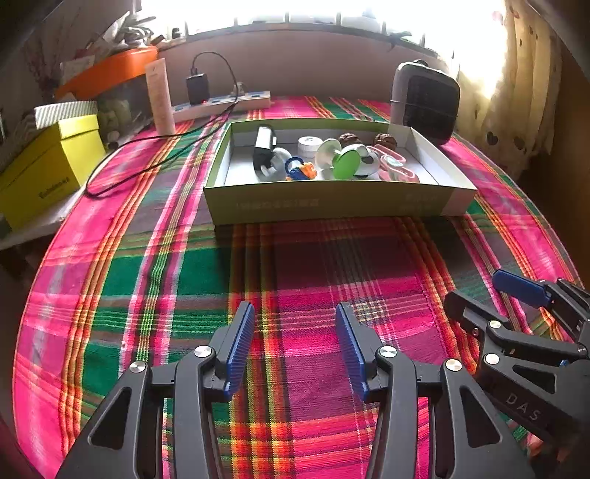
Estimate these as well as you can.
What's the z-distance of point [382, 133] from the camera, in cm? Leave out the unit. 25
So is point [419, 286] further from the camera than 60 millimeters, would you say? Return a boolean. true
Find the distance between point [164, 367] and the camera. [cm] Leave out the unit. 7
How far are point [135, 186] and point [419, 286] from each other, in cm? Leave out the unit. 30
